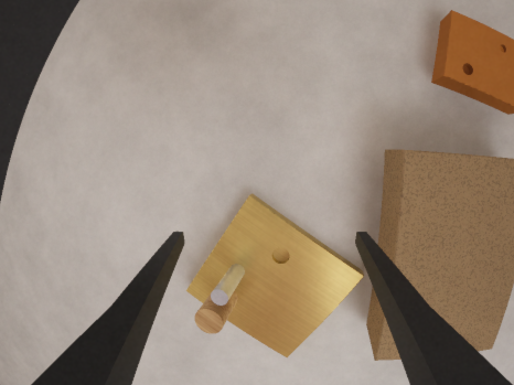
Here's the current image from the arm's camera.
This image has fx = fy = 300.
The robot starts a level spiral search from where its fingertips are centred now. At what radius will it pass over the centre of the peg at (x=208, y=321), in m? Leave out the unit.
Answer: 0.09
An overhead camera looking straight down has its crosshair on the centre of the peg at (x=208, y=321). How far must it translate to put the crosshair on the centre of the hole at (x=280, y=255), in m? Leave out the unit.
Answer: 0.06
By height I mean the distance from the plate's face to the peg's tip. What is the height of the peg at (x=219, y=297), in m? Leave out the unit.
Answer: 0.04
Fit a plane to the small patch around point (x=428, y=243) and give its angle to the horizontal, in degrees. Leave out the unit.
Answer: 0
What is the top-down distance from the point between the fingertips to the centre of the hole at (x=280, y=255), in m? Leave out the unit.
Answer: 0.04
